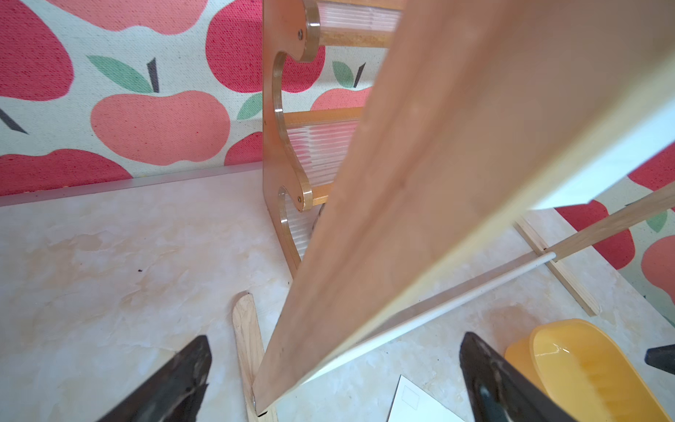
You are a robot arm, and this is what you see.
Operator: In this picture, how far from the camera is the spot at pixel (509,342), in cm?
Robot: 39.9 cm
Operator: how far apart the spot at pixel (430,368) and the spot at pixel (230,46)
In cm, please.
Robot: 51.0 cm
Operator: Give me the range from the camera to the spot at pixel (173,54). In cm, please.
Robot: 32.1 cm
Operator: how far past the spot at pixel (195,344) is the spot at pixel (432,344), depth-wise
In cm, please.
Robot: 28.2 cm
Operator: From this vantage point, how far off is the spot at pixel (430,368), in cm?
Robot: 35.0 cm
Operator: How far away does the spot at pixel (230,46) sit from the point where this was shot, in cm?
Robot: 34.4 cm
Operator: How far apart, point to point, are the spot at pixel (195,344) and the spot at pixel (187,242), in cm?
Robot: 33.0 cm
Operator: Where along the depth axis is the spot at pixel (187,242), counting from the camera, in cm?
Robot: 36.6 cm
